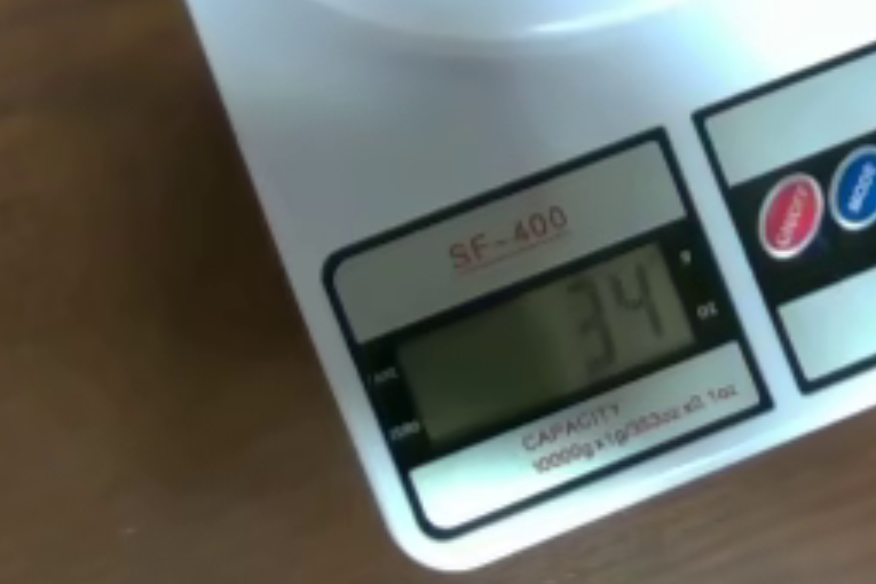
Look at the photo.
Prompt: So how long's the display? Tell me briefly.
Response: I'd put the display at 5.1 centimeters.

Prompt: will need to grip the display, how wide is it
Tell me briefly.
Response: Somewhere near 2.0 centimeters.

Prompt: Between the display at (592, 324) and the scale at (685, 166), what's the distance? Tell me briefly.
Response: Approximately 3.4 centimeters.

